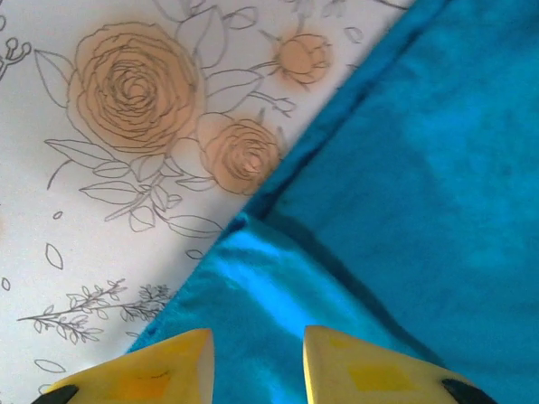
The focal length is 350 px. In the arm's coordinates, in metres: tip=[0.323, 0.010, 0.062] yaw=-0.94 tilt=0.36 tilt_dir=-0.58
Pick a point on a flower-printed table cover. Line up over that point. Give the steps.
Flower-printed table cover: at (124, 123)
Going straight down, the gripper lands at: (220, 274)
Error right in the picture ≈ -0.027 m
Error up in the picture ≈ 0.055 m
Picture right, in the arm's axes = (cos(yaw), sin(yaw)) = (cos(-0.94), sin(-0.94)) = (0.590, -0.808)
Picture up, in the arm's axes = (-sin(yaw), cos(yaw)) = (0.808, 0.590)
Move = error right * picture right + error up * picture up = -0.027 * (0.590, -0.808) + 0.055 * (0.808, 0.590) = (0.029, 0.054) m
Goal = tip + move = (0.323, 0.010) + (0.029, 0.054) = (0.352, 0.064) m
Distance to move = sqrt(0.029^2 + 0.054^2) = 0.061 m
Lined up already (within 0.02 m)? 0.061 >= 0.02, so no
